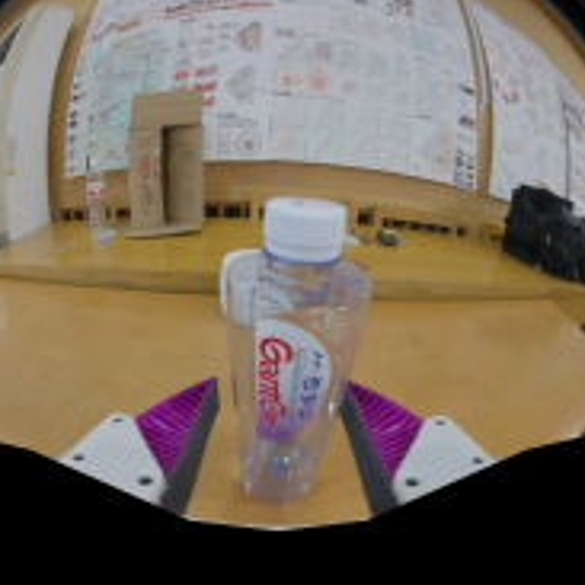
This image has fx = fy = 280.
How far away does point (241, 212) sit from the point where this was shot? ~93.0 centimeters.
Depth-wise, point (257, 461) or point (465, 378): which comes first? Point (257, 461).
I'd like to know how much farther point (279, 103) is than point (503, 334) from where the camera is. ~32.2 centimeters.
